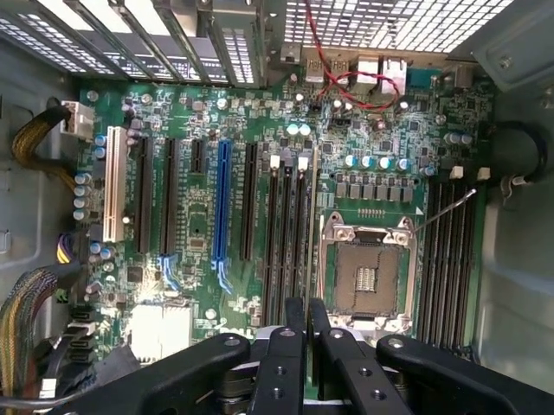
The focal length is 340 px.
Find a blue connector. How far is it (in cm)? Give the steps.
Pixel: (226, 144)
Edges: (221, 140), (221, 287)
Apparent size = 287 − 140 = 147 px
Actual size ≈ 10.8 cm
Distance from the camera = focal length × actual size ÷ apparent size = 340 × 10.8 ÷ 147 = 25.0 cm
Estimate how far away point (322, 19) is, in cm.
18.9
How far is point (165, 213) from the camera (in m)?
0.26
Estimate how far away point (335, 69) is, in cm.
24.4
